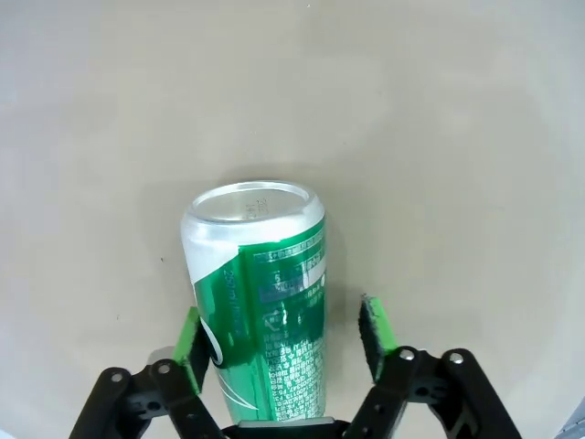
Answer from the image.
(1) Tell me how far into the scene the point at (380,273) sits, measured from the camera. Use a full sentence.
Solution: Seen from the camera, the point at (380,273) lies at a depth of 15.3 centimeters.
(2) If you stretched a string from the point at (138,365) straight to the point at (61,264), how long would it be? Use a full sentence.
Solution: A string stretched from the point at (138,365) to the point at (61,264) would measure 8.6 centimeters.
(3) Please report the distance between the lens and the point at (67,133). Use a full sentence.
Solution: The camera is separated from the point at (67,133) by 13.6 centimeters.
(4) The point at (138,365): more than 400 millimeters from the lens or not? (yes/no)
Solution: no
